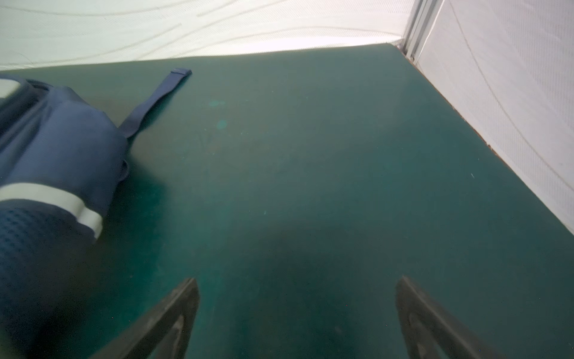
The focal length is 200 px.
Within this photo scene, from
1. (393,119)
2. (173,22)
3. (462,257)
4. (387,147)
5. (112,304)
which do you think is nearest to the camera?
(112,304)

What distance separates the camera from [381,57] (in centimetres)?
36.0

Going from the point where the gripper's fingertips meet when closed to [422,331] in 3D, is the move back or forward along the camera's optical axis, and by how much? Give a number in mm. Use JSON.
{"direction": "back", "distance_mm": 26}

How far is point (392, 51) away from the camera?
0.37 metres

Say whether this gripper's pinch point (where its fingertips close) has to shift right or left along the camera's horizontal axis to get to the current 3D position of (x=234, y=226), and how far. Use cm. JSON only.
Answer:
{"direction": "left", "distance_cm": 4.9}

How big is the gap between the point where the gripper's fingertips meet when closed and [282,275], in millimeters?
63

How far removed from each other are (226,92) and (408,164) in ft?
0.83

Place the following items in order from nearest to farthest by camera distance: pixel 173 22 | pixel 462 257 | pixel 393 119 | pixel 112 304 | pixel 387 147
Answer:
pixel 112 304
pixel 462 257
pixel 387 147
pixel 393 119
pixel 173 22

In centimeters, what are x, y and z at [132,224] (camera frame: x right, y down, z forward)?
(-13.9, 4.1, 17.4)

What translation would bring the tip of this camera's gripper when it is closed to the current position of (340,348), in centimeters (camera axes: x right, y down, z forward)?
(3.2, 5.5, 3.5)

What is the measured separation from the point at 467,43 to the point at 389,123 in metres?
0.17

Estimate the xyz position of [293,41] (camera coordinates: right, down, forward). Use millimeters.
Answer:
(2, -238, 384)

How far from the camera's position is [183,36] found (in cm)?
35.5

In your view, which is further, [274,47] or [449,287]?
[274,47]

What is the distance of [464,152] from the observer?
9.10 inches

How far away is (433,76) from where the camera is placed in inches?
13.62

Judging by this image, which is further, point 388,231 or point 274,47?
point 274,47

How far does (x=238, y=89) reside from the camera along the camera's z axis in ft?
0.96

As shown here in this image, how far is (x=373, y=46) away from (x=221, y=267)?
428 millimetres

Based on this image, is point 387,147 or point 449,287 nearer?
point 449,287

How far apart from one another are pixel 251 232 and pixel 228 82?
8.98 inches

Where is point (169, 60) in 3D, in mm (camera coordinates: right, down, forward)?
(-209, -180, 339)

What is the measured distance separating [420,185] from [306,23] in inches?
12.97

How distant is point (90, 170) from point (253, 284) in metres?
0.15

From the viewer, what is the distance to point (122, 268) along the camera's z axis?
154 millimetres

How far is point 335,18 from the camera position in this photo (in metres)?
0.36

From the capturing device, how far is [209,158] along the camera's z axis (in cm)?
21.8
